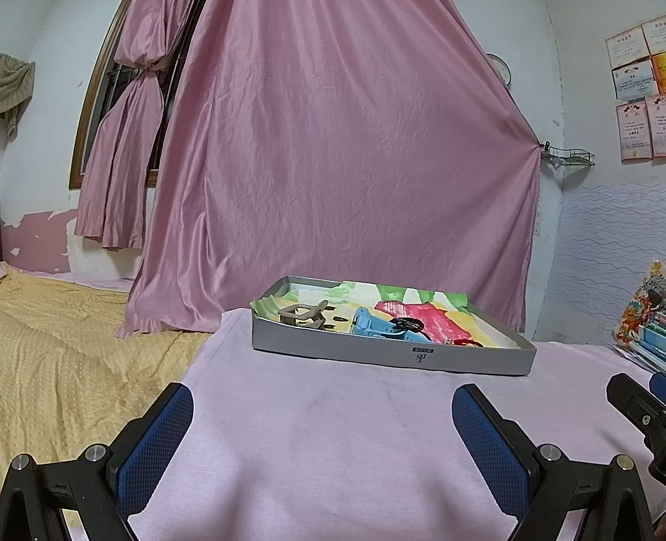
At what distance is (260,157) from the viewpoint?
1057 mm

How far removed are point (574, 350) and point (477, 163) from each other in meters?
0.93

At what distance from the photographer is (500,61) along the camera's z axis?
1126 mm

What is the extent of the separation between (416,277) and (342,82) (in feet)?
2.73

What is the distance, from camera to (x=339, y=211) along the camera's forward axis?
1.13 meters

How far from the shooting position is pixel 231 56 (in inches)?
37.87

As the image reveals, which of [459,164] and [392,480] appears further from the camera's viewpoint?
[459,164]

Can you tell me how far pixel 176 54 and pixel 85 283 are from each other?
1.27m

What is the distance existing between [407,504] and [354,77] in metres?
1.31

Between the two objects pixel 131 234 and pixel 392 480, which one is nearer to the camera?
pixel 392 480

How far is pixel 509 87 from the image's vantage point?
1162 millimetres

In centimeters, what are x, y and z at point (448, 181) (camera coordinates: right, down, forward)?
(45.6, -36.1, 115.1)

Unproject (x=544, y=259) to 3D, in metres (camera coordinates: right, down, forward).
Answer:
(1.059, -0.076, 1.313)

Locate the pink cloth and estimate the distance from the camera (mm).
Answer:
(328, 431), 203 mm

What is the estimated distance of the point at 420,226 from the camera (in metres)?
1.17

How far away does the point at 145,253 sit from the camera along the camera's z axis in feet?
3.26

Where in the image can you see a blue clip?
[375, 325]

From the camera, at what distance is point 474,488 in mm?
152
